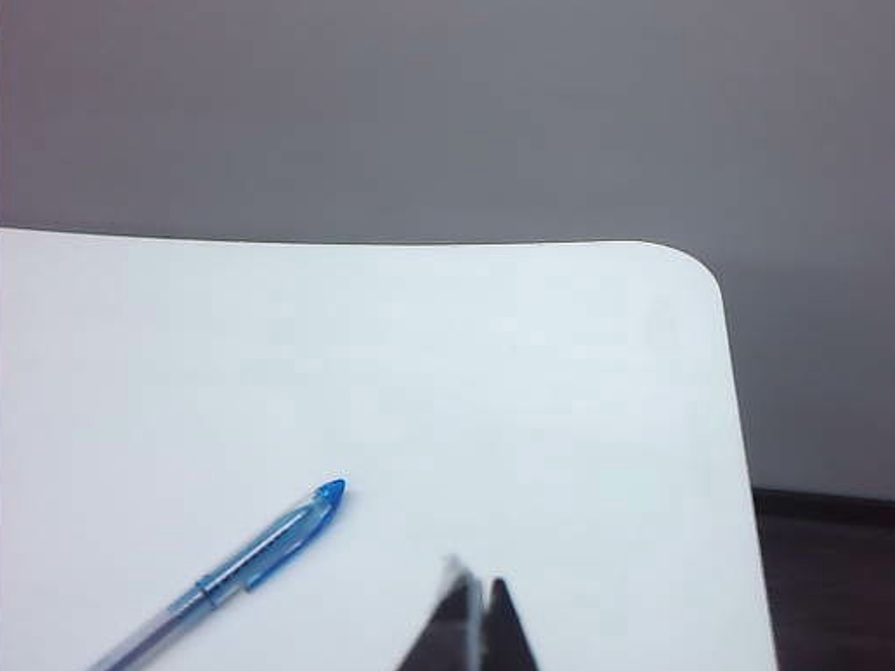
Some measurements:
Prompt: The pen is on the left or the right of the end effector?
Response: Left.

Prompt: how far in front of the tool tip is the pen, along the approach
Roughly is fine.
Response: Around 16 centimeters.

